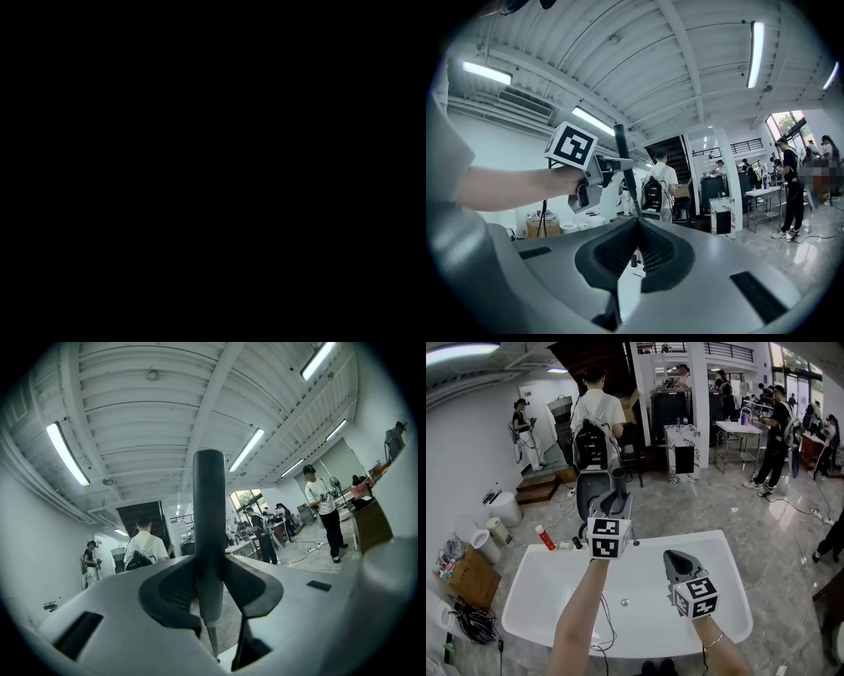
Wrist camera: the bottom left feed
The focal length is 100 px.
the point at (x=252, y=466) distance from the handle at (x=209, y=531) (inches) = 197.5
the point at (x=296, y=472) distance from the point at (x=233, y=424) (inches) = 316.7
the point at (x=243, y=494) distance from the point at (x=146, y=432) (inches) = 280.8
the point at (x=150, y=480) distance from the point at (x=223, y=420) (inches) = 119.4
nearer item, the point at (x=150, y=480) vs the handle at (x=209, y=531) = handle at (x=209, y=531)
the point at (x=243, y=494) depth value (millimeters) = 7512
